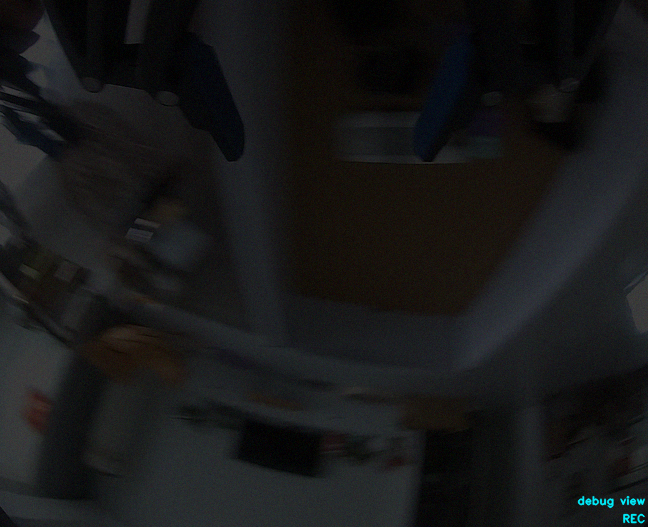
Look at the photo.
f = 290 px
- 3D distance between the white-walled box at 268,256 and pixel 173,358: 2.096 m.
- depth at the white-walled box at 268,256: 0.281 m.
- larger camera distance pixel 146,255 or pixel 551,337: Pixel 551,337.
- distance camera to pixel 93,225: 0.451 m.
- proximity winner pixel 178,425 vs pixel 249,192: Pixel 249,192.
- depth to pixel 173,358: 1.909 m.
